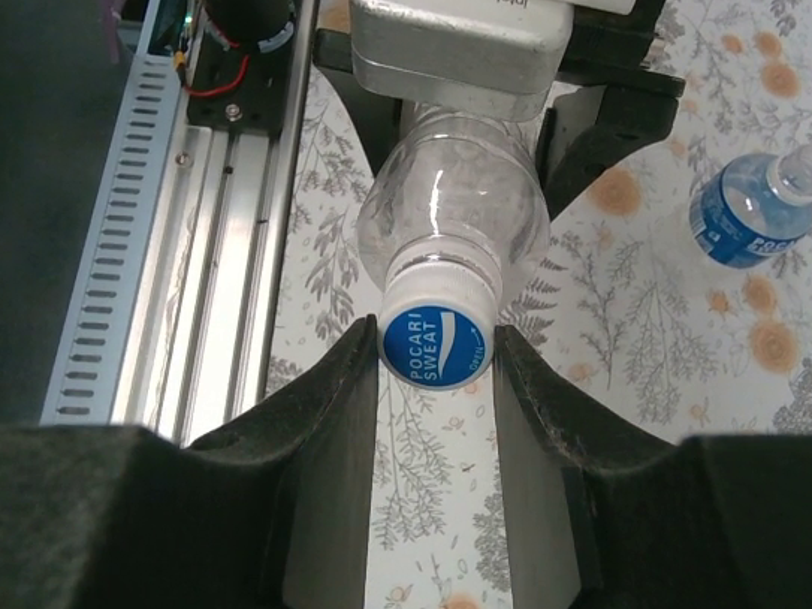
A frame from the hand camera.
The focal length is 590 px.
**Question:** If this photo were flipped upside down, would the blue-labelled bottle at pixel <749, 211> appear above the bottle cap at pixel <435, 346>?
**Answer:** no

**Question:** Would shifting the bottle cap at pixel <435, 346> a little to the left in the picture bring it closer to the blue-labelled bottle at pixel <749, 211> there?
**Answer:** no

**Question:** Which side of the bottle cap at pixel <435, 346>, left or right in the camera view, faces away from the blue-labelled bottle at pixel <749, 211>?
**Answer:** left

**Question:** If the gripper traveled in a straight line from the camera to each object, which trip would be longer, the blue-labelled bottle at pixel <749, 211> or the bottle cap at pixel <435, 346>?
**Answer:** the blue-labelled bottle

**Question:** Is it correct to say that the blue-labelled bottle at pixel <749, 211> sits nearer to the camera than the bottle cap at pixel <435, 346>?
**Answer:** no

